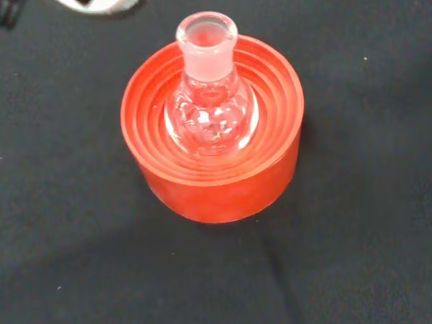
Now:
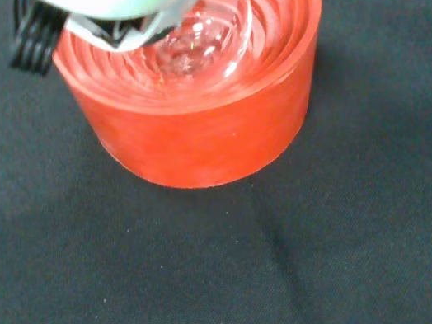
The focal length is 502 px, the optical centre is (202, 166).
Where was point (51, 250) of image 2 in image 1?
[122, 266]
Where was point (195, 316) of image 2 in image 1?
[221, 311]
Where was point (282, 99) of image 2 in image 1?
[277, 171]
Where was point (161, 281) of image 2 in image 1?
[197, 288]
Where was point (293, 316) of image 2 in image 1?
[285, 311]
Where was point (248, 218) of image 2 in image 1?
[255, 245]
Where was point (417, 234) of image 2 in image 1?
[367, 257]
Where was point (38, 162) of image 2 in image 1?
[108, 203]
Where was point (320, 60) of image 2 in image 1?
[306, 126]
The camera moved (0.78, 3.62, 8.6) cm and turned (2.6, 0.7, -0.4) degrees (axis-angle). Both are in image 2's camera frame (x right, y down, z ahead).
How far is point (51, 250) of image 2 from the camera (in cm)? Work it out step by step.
In image 1: (122, 266)
Lens distortion: small
Without the rotation = (122, 266) rotated by (-2.6, -0.7, 0.4) degrees = (114, 290)
Parallax in x = 114 - 51 = 63 px
Pixels from centre = 114 - 202 = -88 px
Depth = (focal length × move right - pixels from centre × move ahead) / parallax = (502 × 0.78 - (-88) × 8.6) / 63 = (391.56 - (-756.8)) / 63 = 1148.36 / 63 = 18.2 cm
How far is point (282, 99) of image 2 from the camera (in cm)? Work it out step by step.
In image 1: (277, 171)
Lens distortion: small
Without the rotation = (277, 171) rotated by (-2.6, -0.7, 0.4) degrees = (271, 194)
Parallax in y = 194 - 99 = 95 px
Pixels from centre = 194 - 166 = 28 px
Depth = (focal length × move down - pixels from centre × move ahead) / parallax = (502 × 3.62 - 28 × 8.6) / 95 = (1817.24 - 240.8) / 95 = 1576.44 / 95 = 16.6 cm
